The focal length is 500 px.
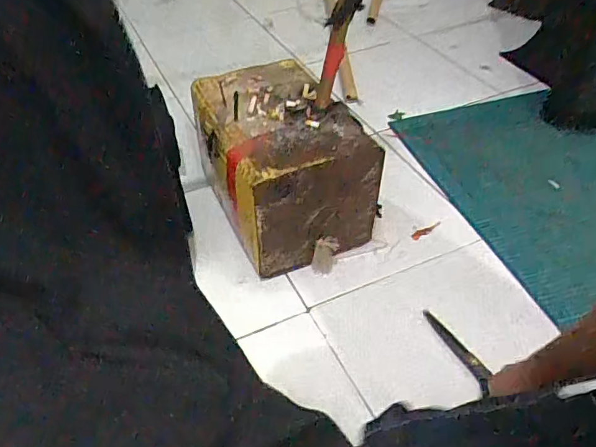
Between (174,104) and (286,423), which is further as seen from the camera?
(174,104)

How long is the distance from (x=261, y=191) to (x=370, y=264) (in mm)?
315

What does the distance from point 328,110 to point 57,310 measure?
542 mm

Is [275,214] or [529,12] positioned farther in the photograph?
[529,12]

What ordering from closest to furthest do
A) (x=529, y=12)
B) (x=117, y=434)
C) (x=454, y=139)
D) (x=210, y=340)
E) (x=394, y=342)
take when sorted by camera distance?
(x=117, y=434) → (x=210, y=340) → (x=394, y=342) → (x=454, y=139) → (x=529, y=12)

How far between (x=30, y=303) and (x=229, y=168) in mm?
369

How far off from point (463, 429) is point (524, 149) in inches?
29.56

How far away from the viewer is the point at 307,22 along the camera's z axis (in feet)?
5.850

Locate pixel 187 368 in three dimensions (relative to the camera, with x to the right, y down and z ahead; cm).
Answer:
(-16.4, 21.7, 73.4)

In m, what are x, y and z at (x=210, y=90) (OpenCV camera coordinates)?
(-0.166, -0.251, 0.937)

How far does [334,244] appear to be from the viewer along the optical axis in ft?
3.064

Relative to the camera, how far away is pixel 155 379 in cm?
70.6

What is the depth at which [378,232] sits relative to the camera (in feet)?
3.255

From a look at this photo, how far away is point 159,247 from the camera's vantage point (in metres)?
0.879

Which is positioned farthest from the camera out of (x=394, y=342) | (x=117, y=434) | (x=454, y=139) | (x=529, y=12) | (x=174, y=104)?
(x=529, y=12)

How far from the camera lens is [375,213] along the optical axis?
0.954m

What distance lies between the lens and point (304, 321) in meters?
0.855

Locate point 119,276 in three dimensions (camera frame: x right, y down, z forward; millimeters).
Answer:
(-291, 86, 795)

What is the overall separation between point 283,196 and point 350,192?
0.137 metres

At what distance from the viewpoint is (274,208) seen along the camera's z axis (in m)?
0.819

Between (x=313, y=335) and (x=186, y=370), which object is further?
(x=313, y=335)

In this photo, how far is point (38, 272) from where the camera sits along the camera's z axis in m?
0.707

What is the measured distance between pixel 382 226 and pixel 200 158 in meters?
0.436
